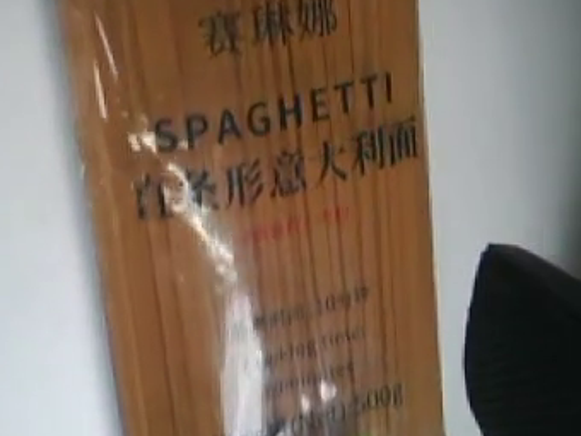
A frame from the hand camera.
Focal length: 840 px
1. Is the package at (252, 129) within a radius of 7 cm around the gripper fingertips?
No.
